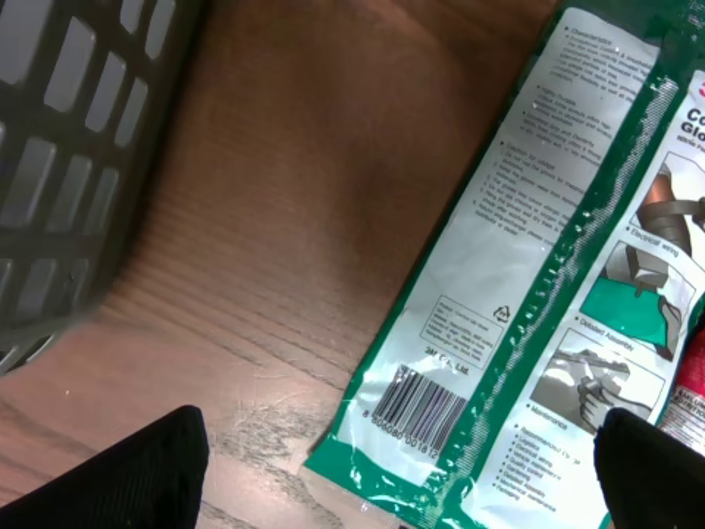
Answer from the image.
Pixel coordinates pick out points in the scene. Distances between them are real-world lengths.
Please give distance of point (x=156, y=440) from point (x=294, y=125). No need to be exact. Answer: 18 cm
What's the camera-distance offset of point (x=407, y=278) beyond point (x=156, y=440)? No need to be exact. Answer: 15 cm
Distance of point (x=397, y=229) relative to point (x=149, y=407)? No need to be exact. Answer: 15 cm
What depth does the camera see point (x=397, y=229) at? No need to be exact. Answer: 23 cm
